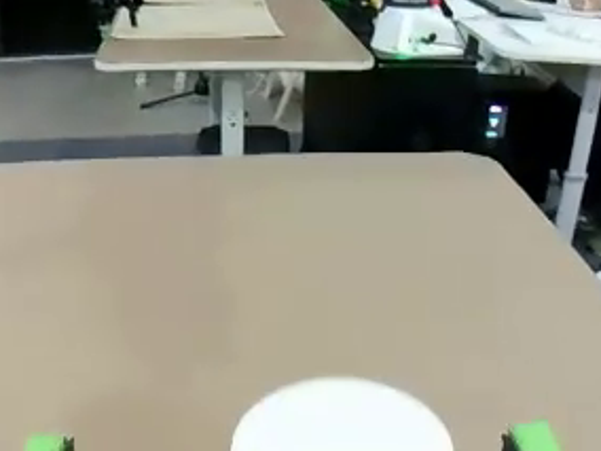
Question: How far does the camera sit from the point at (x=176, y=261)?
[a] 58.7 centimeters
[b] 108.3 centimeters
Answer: a

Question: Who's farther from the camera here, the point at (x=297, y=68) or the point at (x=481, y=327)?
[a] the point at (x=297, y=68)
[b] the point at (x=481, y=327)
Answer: a

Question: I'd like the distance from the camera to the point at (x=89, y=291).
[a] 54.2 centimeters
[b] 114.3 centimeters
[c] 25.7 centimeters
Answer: a

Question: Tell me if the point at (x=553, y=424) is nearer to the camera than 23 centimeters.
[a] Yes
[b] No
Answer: b

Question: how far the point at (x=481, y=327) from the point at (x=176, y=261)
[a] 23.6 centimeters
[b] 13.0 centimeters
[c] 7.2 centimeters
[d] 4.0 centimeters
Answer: a

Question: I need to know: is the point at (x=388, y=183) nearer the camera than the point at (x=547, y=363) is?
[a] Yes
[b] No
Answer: b

